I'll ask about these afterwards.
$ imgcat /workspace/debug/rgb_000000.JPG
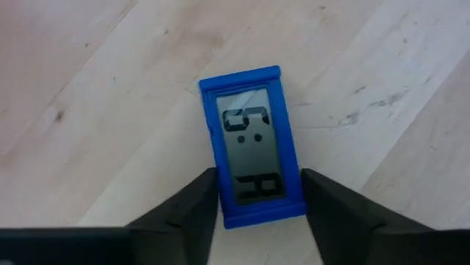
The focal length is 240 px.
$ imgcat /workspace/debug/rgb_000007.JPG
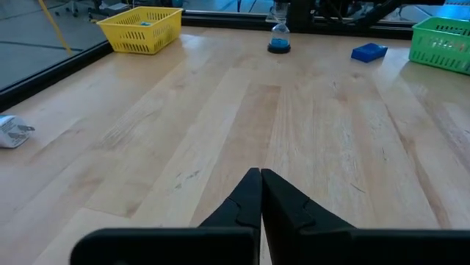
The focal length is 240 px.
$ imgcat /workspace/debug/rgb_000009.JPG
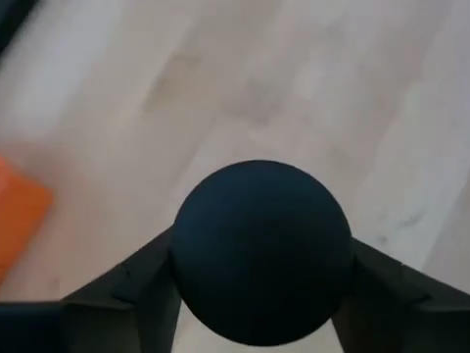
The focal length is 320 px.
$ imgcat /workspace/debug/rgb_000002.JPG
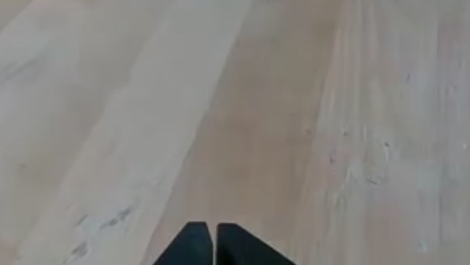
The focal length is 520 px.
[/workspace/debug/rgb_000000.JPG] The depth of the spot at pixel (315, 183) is 8.9 centimeters.
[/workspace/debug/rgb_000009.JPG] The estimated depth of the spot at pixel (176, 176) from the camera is 18.9 centimeters.
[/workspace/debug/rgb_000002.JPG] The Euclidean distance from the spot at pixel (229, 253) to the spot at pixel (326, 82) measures 16.1 centimeters.
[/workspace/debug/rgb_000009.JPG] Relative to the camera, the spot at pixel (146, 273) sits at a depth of 6.9 centimeters.
